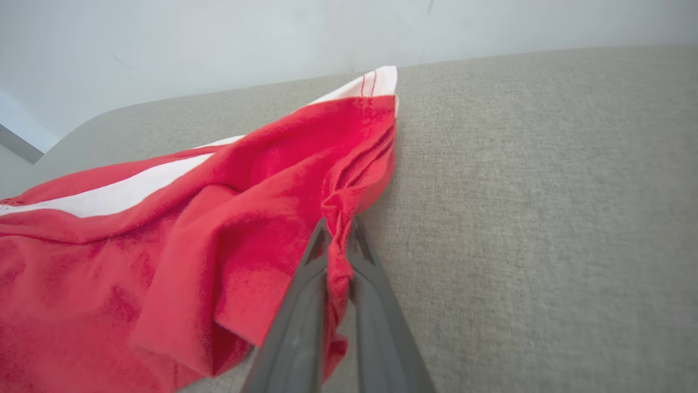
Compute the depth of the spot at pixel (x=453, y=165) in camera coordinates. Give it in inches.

The camera depth at the spot at pixel (x=453, y=165) is 5.5 inches.

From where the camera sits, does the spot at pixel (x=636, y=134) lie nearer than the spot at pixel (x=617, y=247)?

No

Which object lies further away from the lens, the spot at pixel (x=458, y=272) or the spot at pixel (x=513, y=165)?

Of the spot at pixel (x=458, y=272) and the spot at pixel (x=513, y=165), the one with the larger depth is the spot at pixel (x=513, y=165).

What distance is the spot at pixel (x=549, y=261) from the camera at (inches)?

Seen from the camera, the spot at pixel (x=549, y=261) lies at a depth of 4.0 inches.

